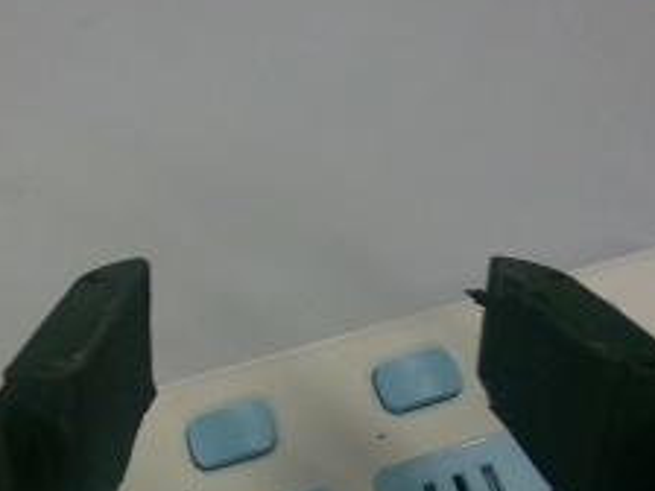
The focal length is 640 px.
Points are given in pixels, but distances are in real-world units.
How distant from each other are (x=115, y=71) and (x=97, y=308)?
17.4cm

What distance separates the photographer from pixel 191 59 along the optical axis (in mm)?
234

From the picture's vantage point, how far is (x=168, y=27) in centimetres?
24.3

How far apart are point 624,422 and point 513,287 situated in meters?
0.03

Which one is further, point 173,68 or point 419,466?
point 173,68

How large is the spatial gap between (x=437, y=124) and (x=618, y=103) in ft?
0.21

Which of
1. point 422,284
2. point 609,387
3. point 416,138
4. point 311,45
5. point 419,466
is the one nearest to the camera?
point 609,387

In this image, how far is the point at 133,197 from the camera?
198 mm

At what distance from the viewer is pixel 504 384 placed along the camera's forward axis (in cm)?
9.4

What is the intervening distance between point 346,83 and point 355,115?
0.052 feet

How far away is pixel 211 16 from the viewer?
24.8 cm

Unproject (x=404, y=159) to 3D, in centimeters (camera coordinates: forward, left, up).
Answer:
(21.4, -2.5, 2.8)

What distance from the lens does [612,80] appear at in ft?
0.79

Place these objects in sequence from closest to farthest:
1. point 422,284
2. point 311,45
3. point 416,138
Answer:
point 422,284
point 416,138
point 311,45

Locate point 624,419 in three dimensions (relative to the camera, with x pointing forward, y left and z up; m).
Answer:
(0.072, -0.032, -0.019)

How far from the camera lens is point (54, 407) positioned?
0.07 meters

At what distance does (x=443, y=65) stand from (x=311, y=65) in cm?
4.8

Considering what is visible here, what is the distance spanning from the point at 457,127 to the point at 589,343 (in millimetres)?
156

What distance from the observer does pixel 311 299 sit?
0.601 ft

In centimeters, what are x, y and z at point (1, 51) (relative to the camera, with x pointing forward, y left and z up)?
(23.1, 12.3, 7.4)

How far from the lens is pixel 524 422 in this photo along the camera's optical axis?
0.09 meters

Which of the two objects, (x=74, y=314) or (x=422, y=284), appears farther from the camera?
(x=422, y=284)

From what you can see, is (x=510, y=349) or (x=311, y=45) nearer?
(x=510, y=349)
